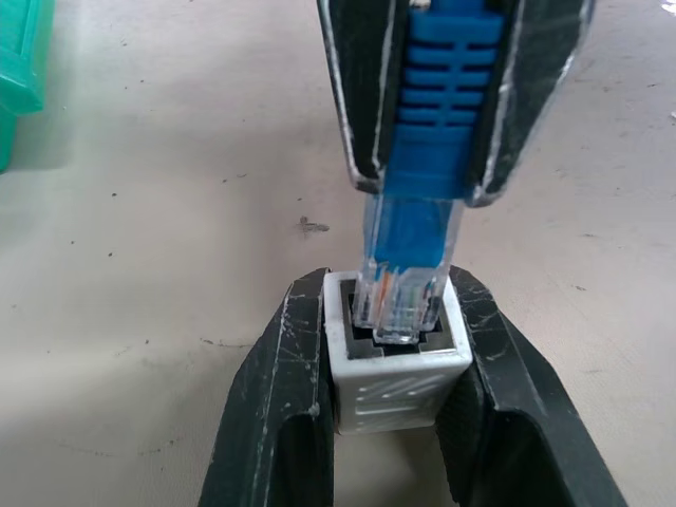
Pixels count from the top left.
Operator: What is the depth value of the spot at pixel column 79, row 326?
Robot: 0.099 m
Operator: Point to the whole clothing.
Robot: I'd need a view that shows the whole clothing, and this one doesn't.
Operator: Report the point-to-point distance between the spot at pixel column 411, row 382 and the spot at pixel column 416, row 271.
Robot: 0.020 m
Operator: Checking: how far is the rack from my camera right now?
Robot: No rack in view, so I can't say.
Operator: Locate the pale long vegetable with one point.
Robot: I don't see the pale long vegetable anywhere in the frame.
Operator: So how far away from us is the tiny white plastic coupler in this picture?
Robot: 0.064 m
